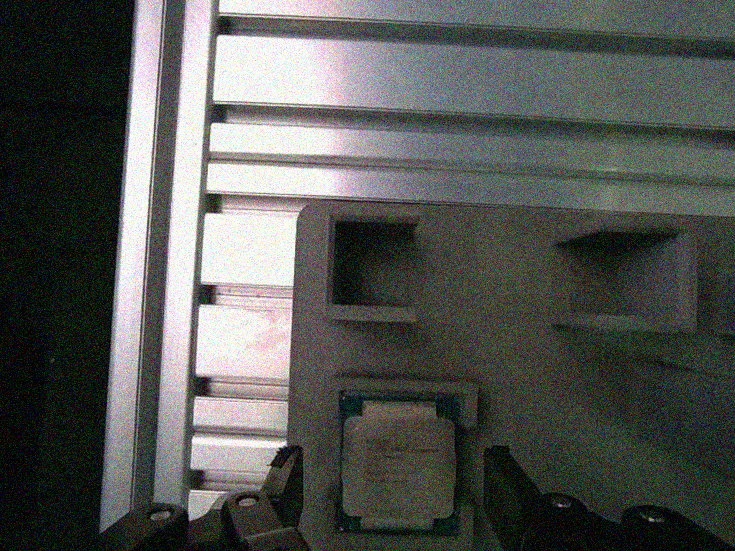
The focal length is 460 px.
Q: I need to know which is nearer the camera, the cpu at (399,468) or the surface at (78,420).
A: Pretty sure it's the cpu at (399,468).
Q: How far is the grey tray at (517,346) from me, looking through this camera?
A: 188 mm or so.
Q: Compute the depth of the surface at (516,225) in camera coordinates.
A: The depth is 190 mm.
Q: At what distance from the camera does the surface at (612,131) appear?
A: Approximately 198 mm.
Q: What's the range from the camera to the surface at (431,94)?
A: Maybe 198 mm.
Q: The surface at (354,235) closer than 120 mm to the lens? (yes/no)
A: No
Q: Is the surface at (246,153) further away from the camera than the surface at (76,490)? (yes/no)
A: No
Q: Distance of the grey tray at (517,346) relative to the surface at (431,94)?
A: approx 114 mm
